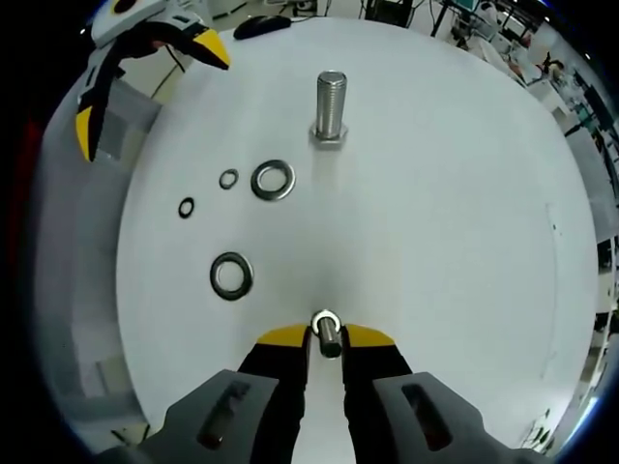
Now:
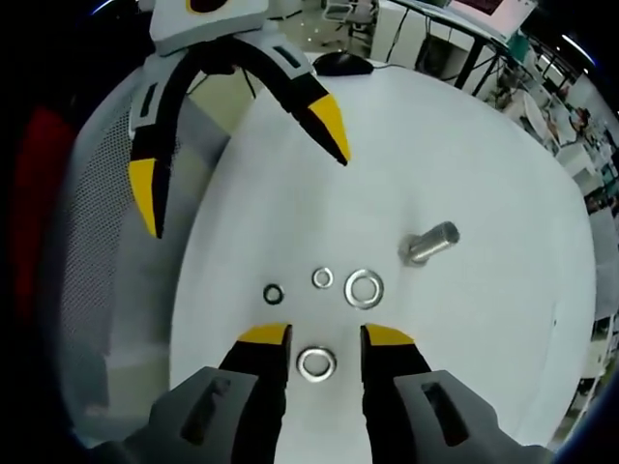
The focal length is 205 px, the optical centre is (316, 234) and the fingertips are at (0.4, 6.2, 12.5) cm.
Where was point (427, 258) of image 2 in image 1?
[339, 136]
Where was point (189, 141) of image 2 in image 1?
[132, 121]
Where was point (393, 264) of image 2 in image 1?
[304, 151]
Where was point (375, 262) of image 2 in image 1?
[284, 152]
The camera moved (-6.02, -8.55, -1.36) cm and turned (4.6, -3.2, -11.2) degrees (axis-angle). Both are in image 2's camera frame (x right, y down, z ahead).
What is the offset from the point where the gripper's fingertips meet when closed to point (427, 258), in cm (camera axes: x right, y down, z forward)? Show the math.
Match in image 1: (339, 136)
Lens distortion: too large to triangulate
Estimated depth ≈ 16.5 cm
Right of the camera ≈ 9.9 cm
Down from the camera ≈ 2.1 cm
Offset = (right, down, depth) - fingertips = (9.9, 2.1, 16.5) - (0.4, 6.2, 12.5) = (9.5, -4.1, 4.0) cm
Between the fingers? no
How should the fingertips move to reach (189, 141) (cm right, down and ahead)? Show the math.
Match in image 1: (132, 121)
Lens distortion: too large to triangulate
Estimated depth ≈ 18.4 cm
Right of the camera ≈ -14.6 cm
Down from the camera ≈ -10.7 cm
Offset = (right, down, depth) - fingertips = (-14.6, -10.7, 18.4) - (0.4, 6.2, 12.5) = (-15.0, -16.9, 5.9) cm
Between the fingers? no
